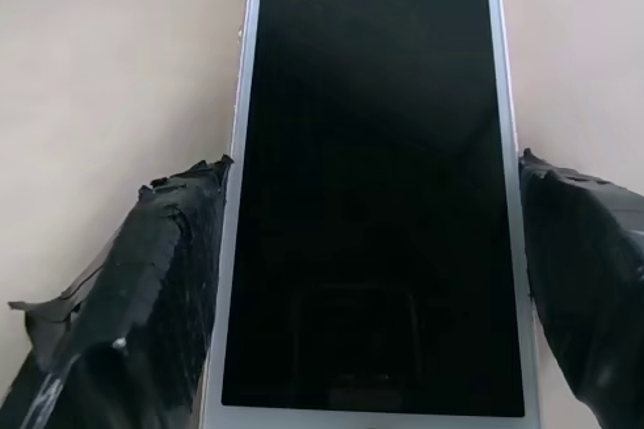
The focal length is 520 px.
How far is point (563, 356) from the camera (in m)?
0.079
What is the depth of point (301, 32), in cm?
11.1
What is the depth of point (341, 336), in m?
0.087
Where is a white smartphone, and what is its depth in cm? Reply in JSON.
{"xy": [373, 336], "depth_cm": 8.7}
